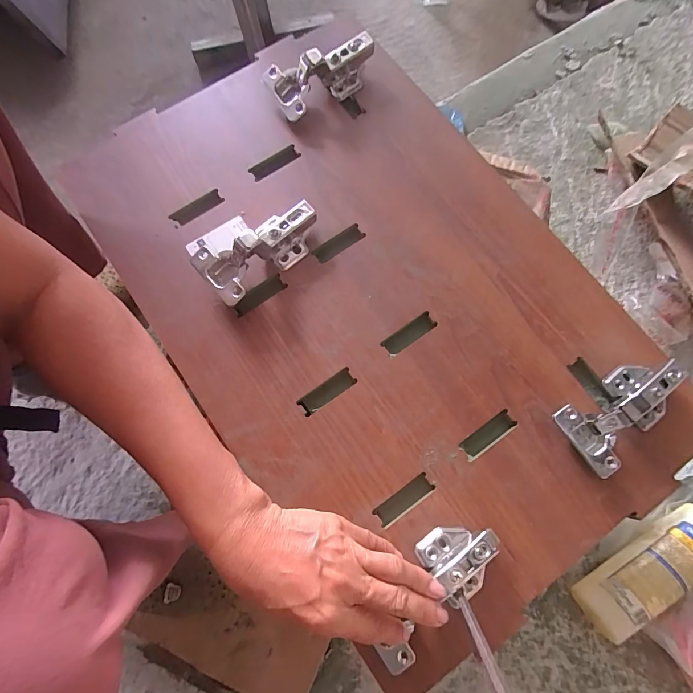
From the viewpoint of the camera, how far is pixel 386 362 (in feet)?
1.075

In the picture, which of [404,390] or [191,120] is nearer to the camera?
[404,390]

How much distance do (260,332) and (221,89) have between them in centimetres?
27.6

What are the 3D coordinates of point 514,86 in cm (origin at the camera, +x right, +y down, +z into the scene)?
(29.4, -44.9, 66.8)

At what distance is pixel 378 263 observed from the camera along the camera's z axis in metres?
0.355

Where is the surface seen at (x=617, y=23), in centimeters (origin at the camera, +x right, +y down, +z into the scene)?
(49.5, -58.4, 70.0)

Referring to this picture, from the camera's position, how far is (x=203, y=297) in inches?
13.76

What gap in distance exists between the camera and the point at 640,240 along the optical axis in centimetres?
56.2

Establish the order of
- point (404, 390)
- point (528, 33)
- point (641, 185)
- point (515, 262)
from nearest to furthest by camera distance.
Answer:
1. point (404, 390)
2. point (515, 262)
3. point (641, 185)
4. point (528, 33)

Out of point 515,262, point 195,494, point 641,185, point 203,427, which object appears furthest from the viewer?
point 641,185

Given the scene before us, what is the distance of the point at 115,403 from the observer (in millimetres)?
244

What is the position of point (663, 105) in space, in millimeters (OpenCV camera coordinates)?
(542, -409, 645)

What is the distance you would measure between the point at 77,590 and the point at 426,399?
25.3cm

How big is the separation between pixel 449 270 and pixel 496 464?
0.585 ft

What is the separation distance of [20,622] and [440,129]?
473 mm

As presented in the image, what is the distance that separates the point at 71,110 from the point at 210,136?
618mm

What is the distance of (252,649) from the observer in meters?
0.415

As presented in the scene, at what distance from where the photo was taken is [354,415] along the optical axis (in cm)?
31.3

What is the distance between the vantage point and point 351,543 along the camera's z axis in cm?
23.6

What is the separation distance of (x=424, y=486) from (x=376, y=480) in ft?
0.134

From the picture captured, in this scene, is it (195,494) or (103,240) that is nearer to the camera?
(195,494)

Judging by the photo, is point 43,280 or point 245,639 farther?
point 245,639

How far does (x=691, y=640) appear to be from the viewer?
1.173ft
